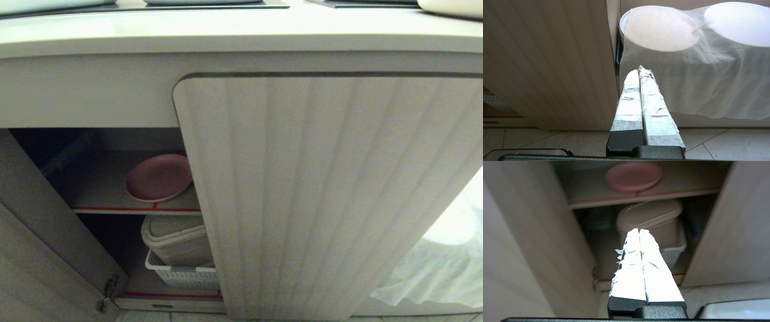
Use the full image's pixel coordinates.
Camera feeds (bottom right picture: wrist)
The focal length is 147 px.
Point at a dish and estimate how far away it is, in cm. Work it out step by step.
Location: (634, 176)
Edge pixels: (605, 177), (662, 177)
Apparent size = 662 − 605 = 57 px
Physical size ≈ 19.9 cm
Distance = focal length × physical size / apparent size = 147 × 19.9 / 57 = 51.3 cm
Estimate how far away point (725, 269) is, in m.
0.594
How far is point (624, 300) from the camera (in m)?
0.066
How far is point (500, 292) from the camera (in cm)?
22.3
